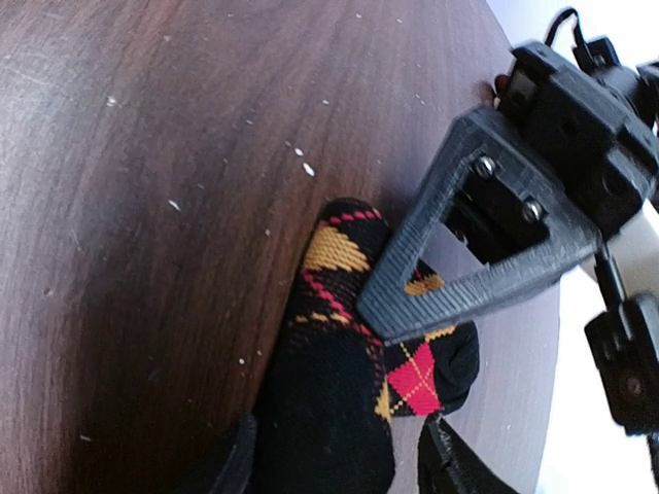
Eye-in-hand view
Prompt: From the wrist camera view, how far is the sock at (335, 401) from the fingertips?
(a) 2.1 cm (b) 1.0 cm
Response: a

